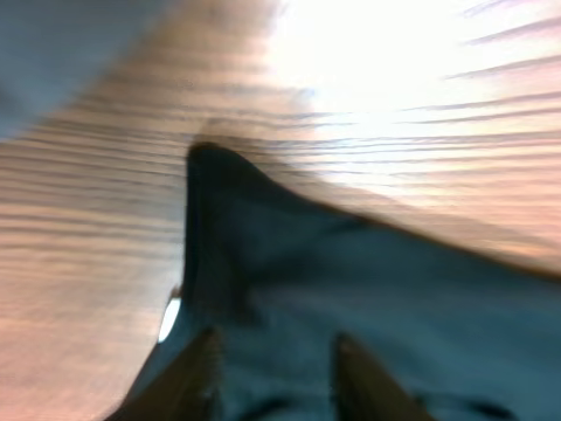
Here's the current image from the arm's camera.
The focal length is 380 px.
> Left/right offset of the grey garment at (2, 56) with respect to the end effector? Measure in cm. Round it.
Around 11 centimetres to the left.
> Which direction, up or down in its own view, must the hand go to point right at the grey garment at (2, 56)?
Up, in its own frame.
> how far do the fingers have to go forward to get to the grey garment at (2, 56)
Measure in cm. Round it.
Still 9 centimetres.
